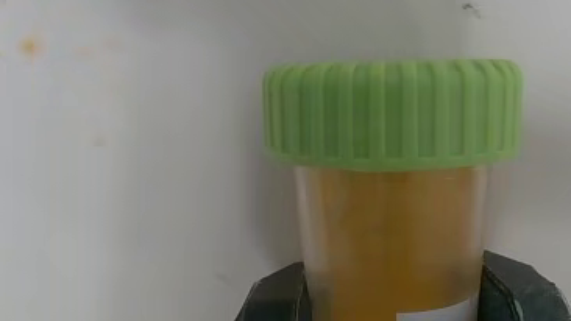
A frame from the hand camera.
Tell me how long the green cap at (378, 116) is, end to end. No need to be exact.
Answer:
3 cm
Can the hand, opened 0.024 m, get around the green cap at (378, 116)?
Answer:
yes
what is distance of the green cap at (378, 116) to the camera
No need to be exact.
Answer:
7 cm
